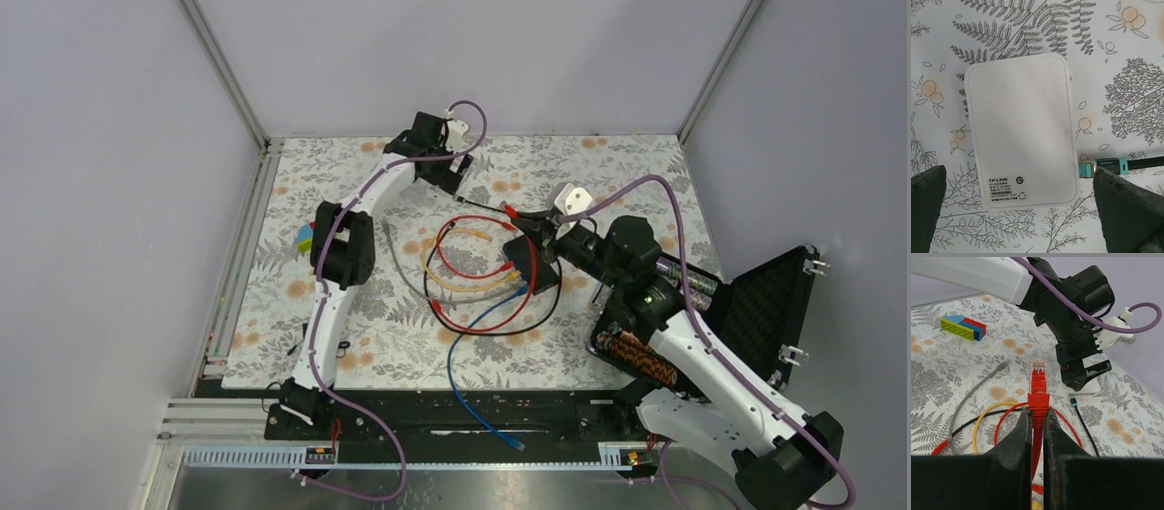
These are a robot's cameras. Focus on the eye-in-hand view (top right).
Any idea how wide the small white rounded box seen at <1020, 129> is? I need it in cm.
6.9 centimeters.

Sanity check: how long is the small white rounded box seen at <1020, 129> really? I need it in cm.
10.1 centimeters.

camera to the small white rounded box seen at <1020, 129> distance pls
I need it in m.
0.166 meters.

